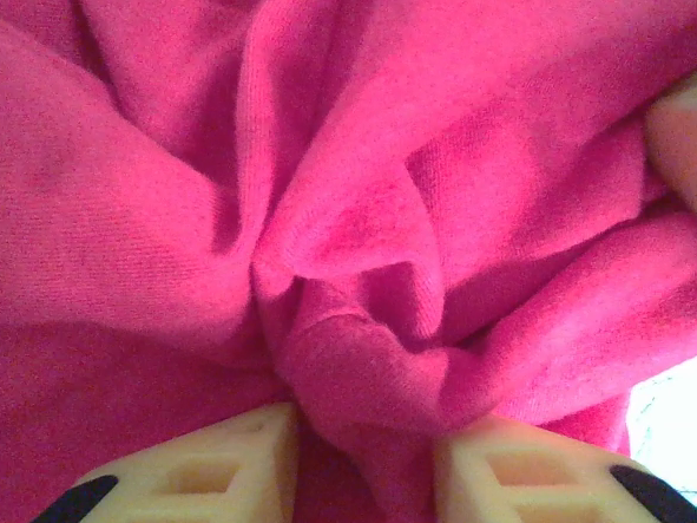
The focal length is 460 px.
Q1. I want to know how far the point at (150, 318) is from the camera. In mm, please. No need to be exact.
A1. 75 millimetres

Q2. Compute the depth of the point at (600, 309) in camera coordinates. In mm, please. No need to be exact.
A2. 88 millimetres

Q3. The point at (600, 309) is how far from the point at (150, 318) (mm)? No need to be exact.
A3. 82 millimetres

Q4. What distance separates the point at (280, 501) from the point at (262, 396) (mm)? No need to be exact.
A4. 21 millimetres

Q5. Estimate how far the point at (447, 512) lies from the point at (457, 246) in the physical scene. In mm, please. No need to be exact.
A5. 46 millimetres

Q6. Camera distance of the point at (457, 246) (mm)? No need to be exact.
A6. 87 millimetres

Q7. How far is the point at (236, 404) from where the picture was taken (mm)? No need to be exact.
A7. 92 millimetres

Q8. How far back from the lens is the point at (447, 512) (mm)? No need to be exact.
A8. 77 millimetres

